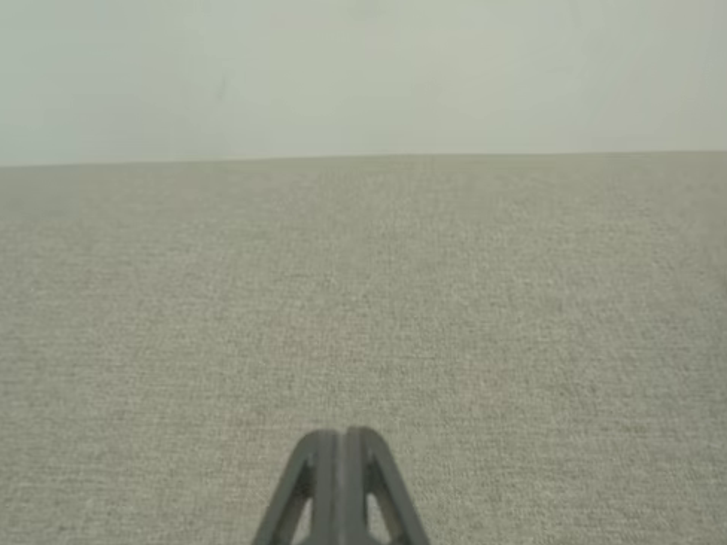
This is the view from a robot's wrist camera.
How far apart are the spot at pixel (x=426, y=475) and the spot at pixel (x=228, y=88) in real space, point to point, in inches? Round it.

Straight line: 20 in.

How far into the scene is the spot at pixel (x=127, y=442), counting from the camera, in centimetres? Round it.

Close to 23 cm.

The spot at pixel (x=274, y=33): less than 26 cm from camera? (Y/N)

N

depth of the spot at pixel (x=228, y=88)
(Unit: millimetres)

658 mm.

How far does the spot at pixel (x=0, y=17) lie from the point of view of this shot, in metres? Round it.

The spot at pixel (x=0, y=17) sits about 0.64 m away.

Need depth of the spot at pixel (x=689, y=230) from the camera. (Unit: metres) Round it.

It's about 0.34 m away.

